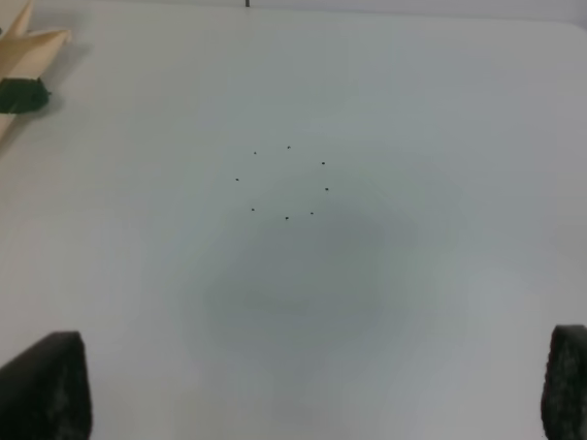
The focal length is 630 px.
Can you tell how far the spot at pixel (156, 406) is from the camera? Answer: From where the picture was taken, the spot at pixel (156, 406) is about 39.2 cm away.
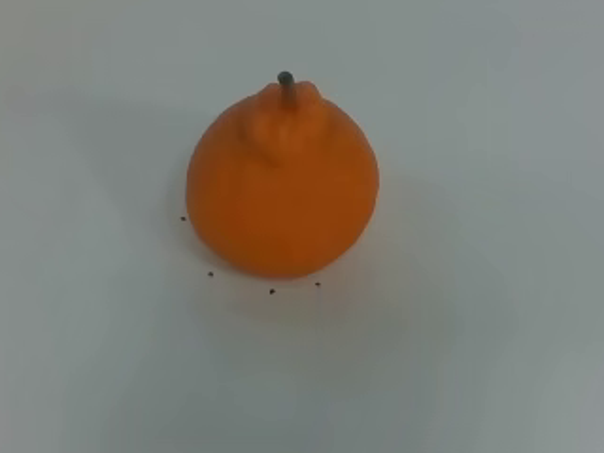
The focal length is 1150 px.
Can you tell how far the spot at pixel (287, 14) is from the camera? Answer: From where the picture was taken, the spot at pixel (287, 14) is about 65.0 cm away.
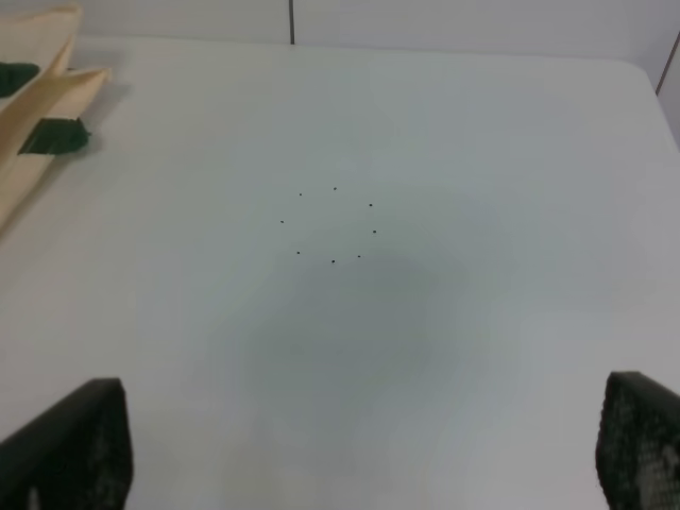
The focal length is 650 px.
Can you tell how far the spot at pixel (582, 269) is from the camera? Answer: From where the picture was taken, the spot at pixel (582, 269) is about 49.4 cm away.
